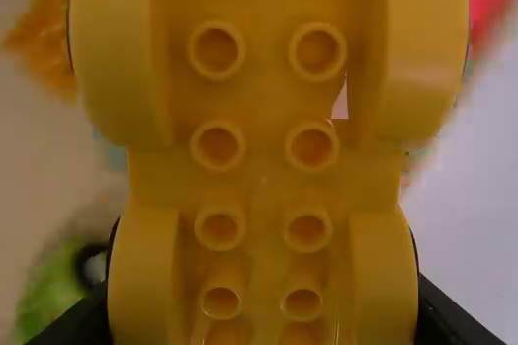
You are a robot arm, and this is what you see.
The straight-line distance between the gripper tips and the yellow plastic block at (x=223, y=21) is 0.06 meters.
